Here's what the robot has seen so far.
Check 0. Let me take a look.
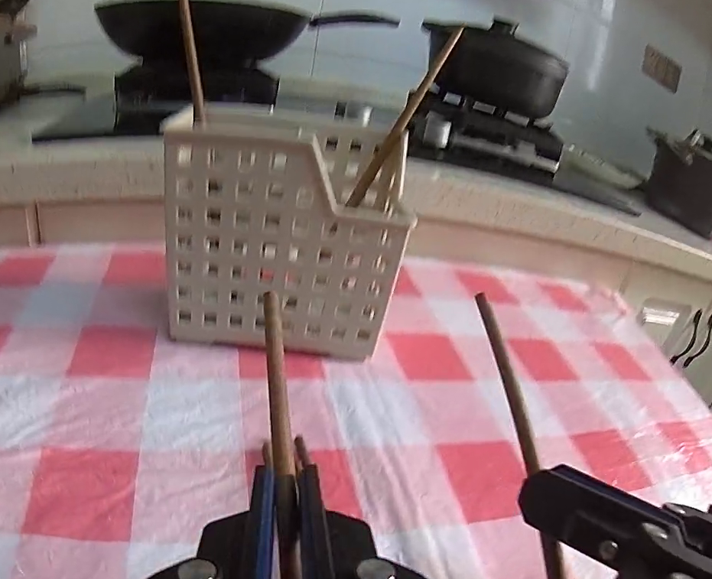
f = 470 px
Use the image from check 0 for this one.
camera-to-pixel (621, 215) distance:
59.0 centimeters
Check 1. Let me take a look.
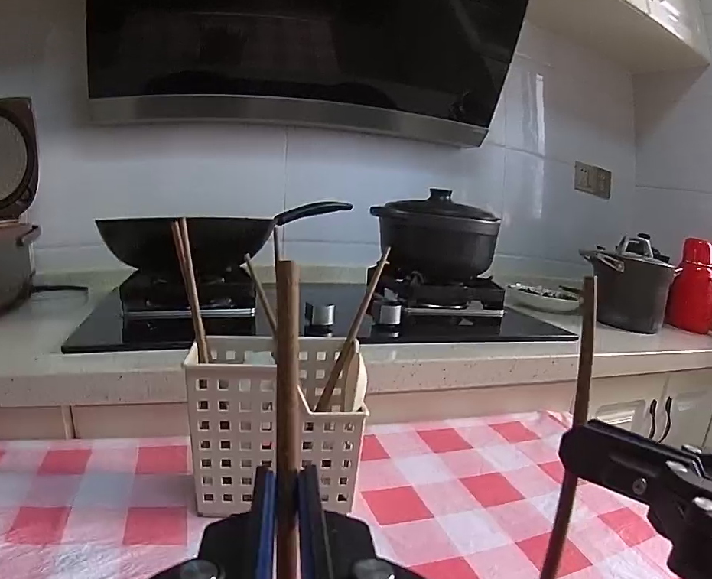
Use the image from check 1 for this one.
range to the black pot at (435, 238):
80.9 centimeters
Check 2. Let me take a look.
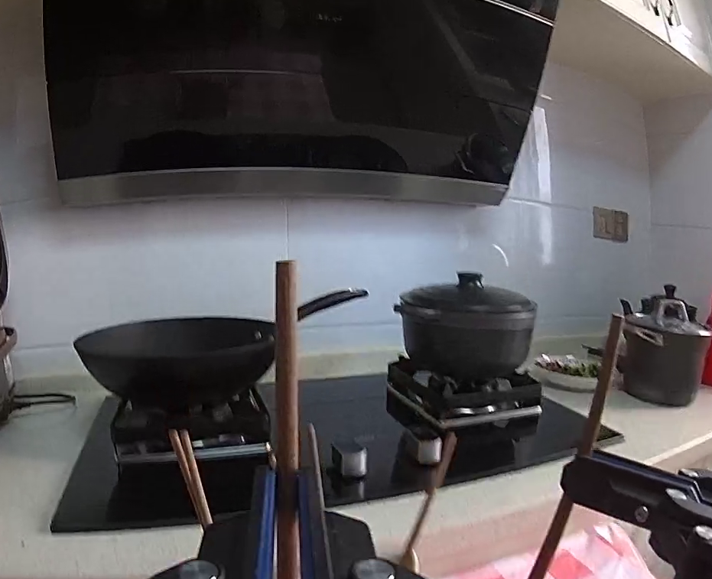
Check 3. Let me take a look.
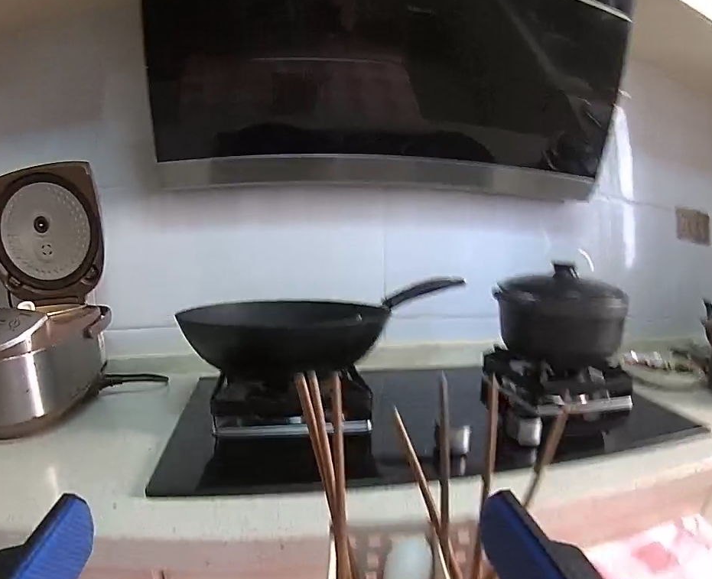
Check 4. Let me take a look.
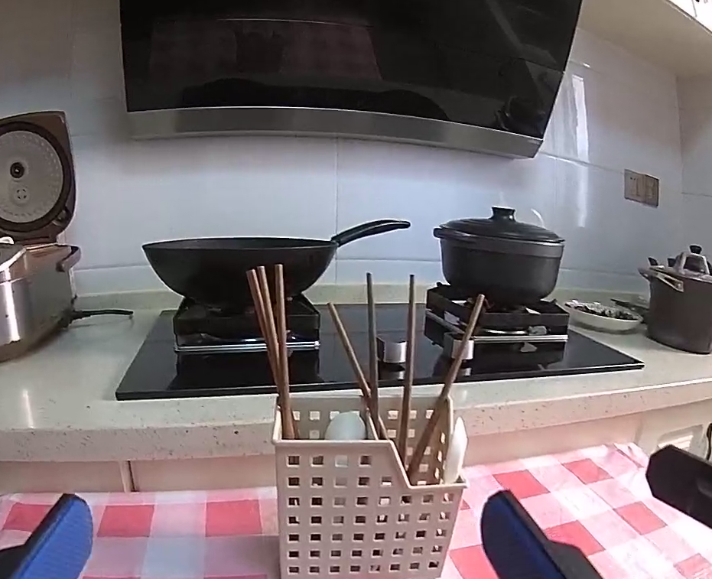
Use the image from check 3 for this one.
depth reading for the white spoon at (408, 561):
28.9 centimeters
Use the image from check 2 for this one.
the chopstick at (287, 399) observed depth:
12.9 centimeters
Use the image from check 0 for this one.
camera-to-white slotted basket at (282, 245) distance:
27.6 centimeters
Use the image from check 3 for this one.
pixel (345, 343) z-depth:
58.7 centimeters
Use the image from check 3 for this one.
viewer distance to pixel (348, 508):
41.4 centimeters
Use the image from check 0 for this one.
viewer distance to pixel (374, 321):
30.9 centimeters
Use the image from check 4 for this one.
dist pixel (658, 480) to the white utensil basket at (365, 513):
24.7 centimeters
